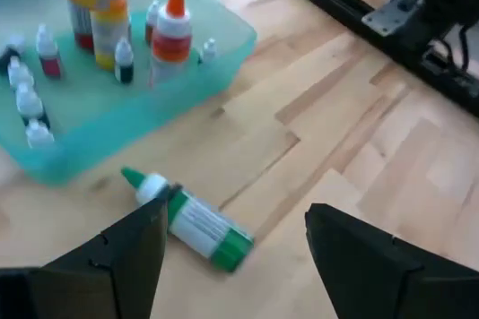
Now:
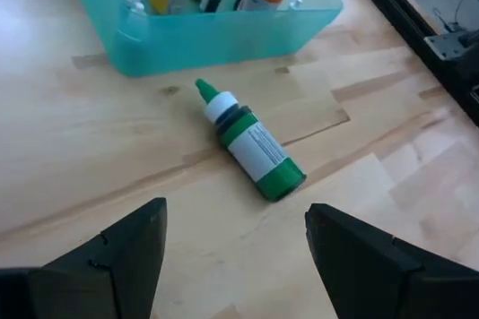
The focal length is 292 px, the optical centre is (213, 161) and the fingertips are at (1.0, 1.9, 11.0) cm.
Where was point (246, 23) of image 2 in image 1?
[164, 93]
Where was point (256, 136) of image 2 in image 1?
[190, 217]
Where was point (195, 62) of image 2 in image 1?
[124, 141]
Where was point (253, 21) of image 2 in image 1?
[170, 88]
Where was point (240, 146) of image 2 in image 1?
[179, 228]
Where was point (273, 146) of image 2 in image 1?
[210, 222]
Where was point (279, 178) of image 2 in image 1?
[225, 256]
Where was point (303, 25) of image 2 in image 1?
[224, 67]
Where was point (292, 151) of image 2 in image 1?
[244, 201]
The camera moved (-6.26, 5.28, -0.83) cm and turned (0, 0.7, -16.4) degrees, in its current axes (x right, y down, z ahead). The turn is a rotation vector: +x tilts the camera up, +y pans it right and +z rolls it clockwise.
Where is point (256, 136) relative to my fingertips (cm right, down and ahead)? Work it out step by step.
Same point in image 1: (190, 217)
Lens distortion: small
Without the rotation = (190, 217) rotated by (0, -0.7, 16.4) degrees = (172, 208)
Disparity in x = 172 − 256 = -84 px
Pixels from centre = 172 − 213 = -41 px
Depth = (focal length × move right − pixels from centre × move ahead) ÷ disparity = (292 × (-6.26) − (-41) × (-0.83)) ÷ (-84) = (-1827.92 − 34.03) ÷ (-84) = -1861.95 ÷ (-84) = 22.2 cm
Right of the camera = (x − centre x) × depth ÷ focal length = (256 − 213) × 22.2 ÷ 292 = 3.3 cm
Down from the camera = (y − centre y) × depth ÷ focal length = (136 − 161) × 22.2 ÷ 292 = -1.9 cm
Offset = (right, down, depth) − fingertips = (3.3, -1.9, 22.2) − (1.0, 1.9, 11.0) = (2.3, -3.8, 11.2) cm
Is that point where the fingertips would close? no
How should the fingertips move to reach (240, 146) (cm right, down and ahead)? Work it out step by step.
Same point in image 1: (179, 228)
Lens distortion: small
Without the rotation = (179, 228) rotated by (0, -0.7, 16.4) degrees = (158, 215)
Disparity in x = 158 − 240 = -82 px
Pixels from centre = 158 − 213 = -55 px
Depth = (focal length × move right − pixels from centre × move ahead) ÷ disparity = (292 × (-6.26) − (-55) × (-0.83)) ÷ (-82) = (-1827.92 − 45.65) ÷ (-82) = -1873.57 ÷ (-82) = 22.8 cm
Right of the camera = (x − centre x) × depth ÷ focal length = (240 − 213) × 22.8 ÷ 292 = 2.1 cm
Down from the camera = (y − centre y) × depth ÷ focal length = (146 − 161) × 22.8 ÷ 292 = -1.2 cm
Offset = (right, down, depth) − fingertips = (2.1, -1.2, 22.8) − (1.0, 1.9, 11.0) = (1.1, -3.1, 11.8) cm
Is that point where the fingertips would close? no
